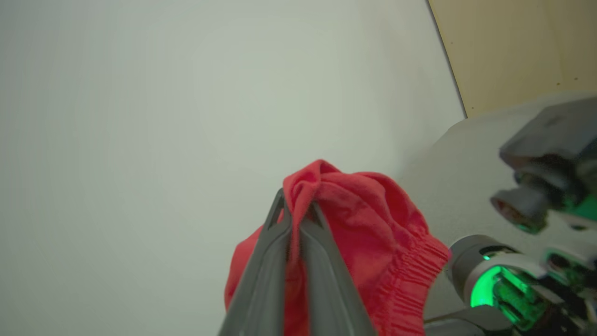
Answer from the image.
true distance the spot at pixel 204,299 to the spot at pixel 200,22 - 825mm
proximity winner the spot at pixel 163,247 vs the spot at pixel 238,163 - the spot at pixel 163,247
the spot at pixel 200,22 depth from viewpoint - 690mm
